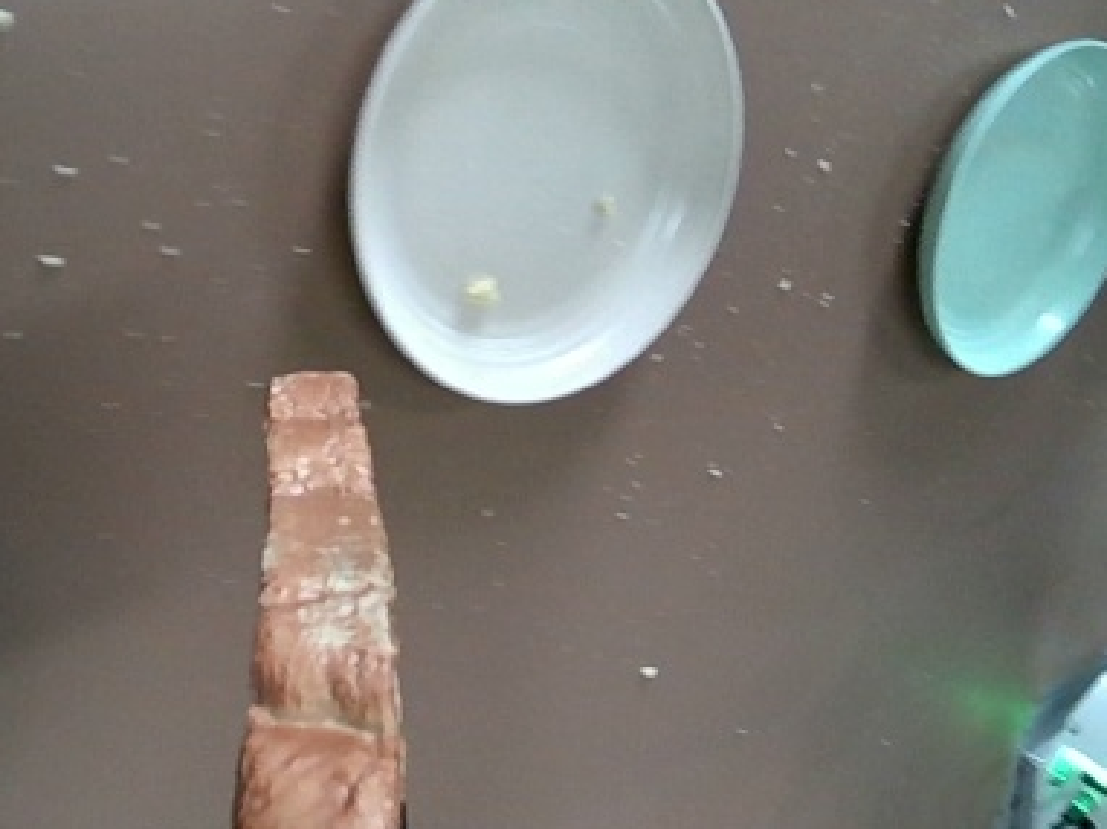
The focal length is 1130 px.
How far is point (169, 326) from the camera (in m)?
0.420
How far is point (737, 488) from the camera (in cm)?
63.6
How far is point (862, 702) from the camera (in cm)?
80.3
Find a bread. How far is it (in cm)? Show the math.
Position in the image: (326, 755)
Opposite edges: (246, 741), (405, 754)
Apparent span = sqrt((405 - 246)^2 + (754 - 741)^2) = 160 px
True span ≈ 1.8 cm
Distance = focal length * true span / apparent span = 1130 * 1.8 / 160 = 12.7 cm
